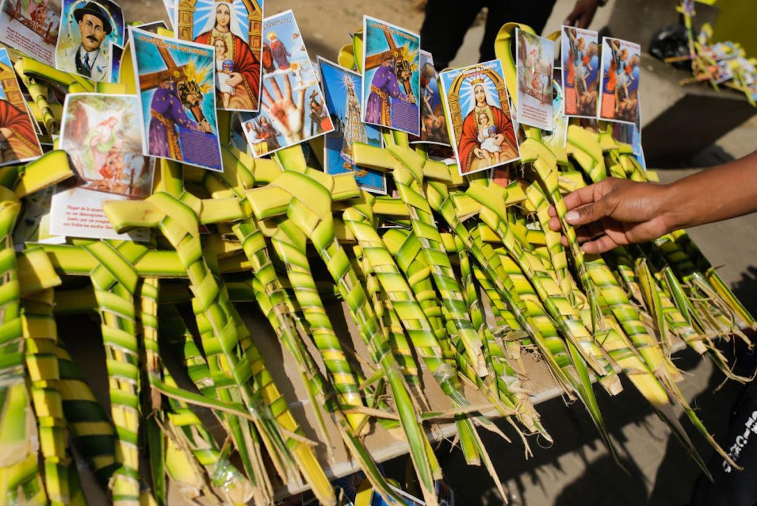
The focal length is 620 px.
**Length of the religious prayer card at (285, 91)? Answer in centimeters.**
10.7 centimetres

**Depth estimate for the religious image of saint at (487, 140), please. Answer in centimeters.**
55.5 centimetres

